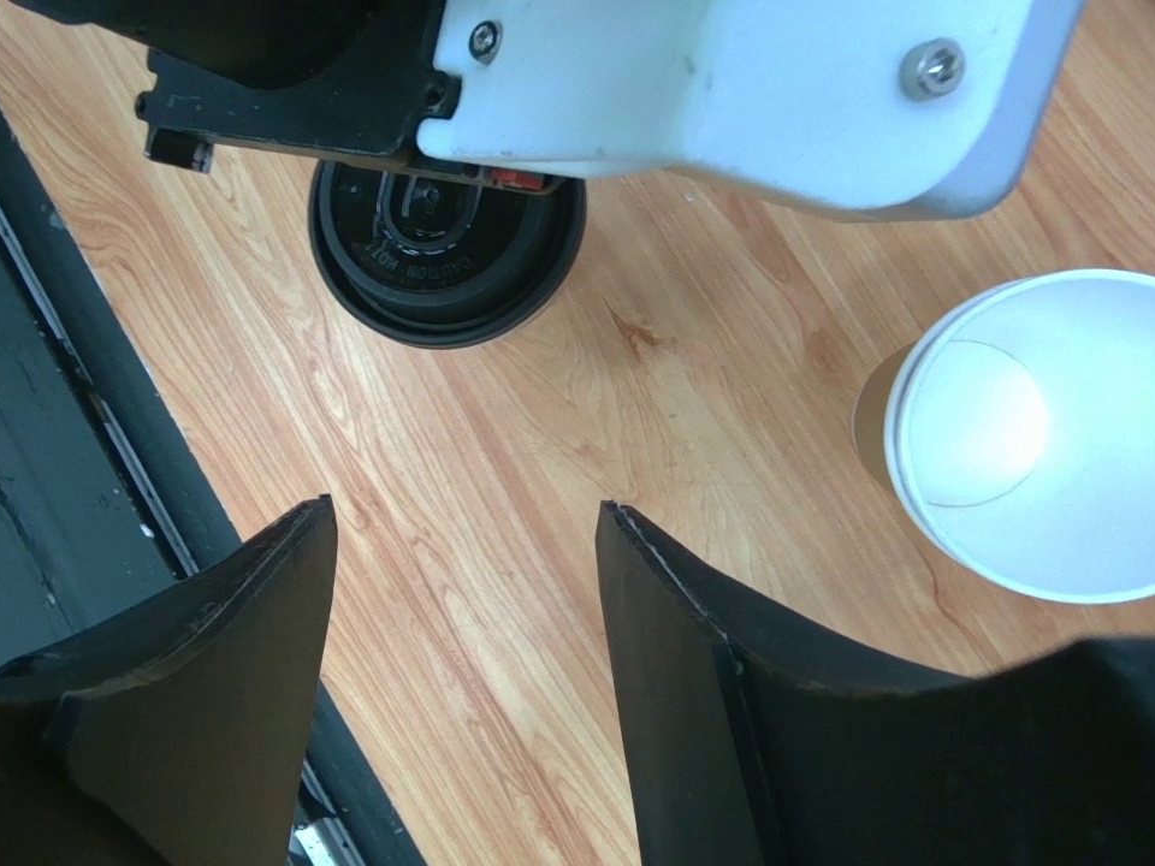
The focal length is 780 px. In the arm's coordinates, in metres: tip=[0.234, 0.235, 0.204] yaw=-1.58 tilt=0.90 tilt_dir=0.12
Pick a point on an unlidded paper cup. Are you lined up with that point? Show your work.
Unlidded paper cup: pixel (1115, 353)
Spot straight below the gripper: (542, 472)
Gap right in the picture ≈ 0.160 m
Gap up in the picture ≈ 0.035 m
Picture right, in the arm's axes = (cos(yaw), sin(yaw)) = (cos(-1.58), sin(-1.58)) = (-0.009, -1.000)
Picture up, in the arm's axes = (-sin(yaw), cos(yaw)) = (1.000, -0.009)
Move = gap right × picture right + gap up × picture up = 0.160 × (-0.009, -1.000) + 0.035 × (1.000, -0.009) = (0.034, -0.160) m
New position = tip + move = (0.234, 0.235) + (0.034, -0.160) = (0.268, 0.075) m
Length of the move = √(0.034² + (-0.160)²) = 0.164 m
Lined up (within 0.02 m)? 0.164 ≥ 0.02, so no
